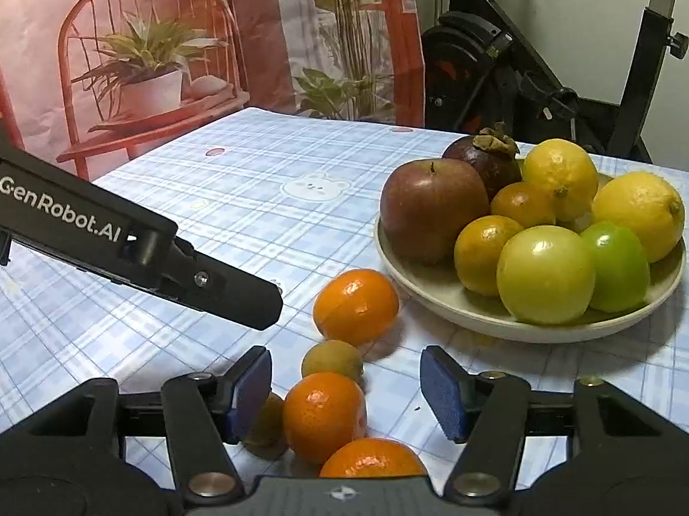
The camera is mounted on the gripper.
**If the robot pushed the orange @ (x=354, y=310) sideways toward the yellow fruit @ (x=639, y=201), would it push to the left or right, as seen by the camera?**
Right.

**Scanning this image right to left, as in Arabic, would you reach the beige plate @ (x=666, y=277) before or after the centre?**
Before.

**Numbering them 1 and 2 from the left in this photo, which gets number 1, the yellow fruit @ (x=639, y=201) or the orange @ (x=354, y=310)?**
The orange.

